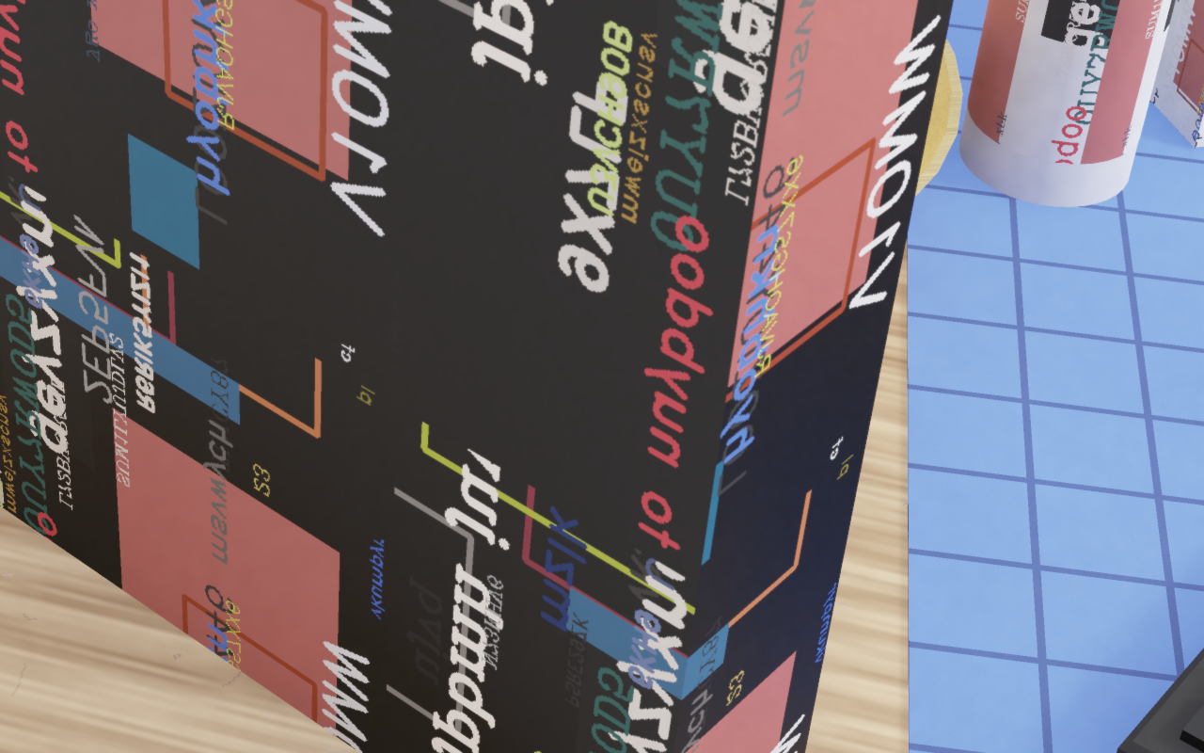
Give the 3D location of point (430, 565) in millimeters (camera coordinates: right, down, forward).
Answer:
(-33, 37, 472)

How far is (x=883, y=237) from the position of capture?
0.42m

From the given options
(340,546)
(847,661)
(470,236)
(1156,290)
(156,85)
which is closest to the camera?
(470,236)

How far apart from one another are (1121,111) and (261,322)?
31.6cm

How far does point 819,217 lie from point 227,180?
123 mm

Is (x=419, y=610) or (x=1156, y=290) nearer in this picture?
(x=419, y=610)

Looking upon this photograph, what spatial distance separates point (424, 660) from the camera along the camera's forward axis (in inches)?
19.22

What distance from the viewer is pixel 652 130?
1.248ft

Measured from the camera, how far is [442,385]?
444 millimetres

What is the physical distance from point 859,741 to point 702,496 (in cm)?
14.3

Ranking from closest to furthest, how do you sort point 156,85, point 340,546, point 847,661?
1. point 156,85
2. point 340,546
3. point 847,661

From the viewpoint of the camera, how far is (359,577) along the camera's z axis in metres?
0.49

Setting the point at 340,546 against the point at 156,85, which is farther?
the point at 340,546

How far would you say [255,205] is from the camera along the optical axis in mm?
455

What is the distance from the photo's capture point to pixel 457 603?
1.548 feet

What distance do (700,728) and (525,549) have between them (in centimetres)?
4.8

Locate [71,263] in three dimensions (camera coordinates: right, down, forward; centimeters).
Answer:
(-11.0, -2.4, 50.3)

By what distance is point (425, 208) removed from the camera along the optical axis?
424 millimetres

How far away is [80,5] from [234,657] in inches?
6.02

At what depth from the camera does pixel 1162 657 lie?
1.850ft

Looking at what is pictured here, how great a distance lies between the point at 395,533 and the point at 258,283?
2.19 inches

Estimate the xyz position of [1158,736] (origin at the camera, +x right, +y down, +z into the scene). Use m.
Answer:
(0.120, 0.078, 0.524)
